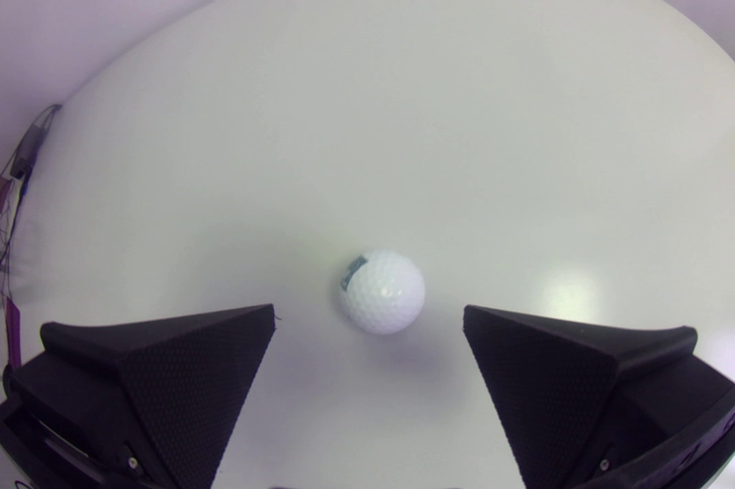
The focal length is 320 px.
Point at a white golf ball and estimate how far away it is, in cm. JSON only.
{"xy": [383, 282], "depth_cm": 14.3}
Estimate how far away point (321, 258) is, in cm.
19.5
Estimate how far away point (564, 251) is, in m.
0.163
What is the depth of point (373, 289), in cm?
14.3
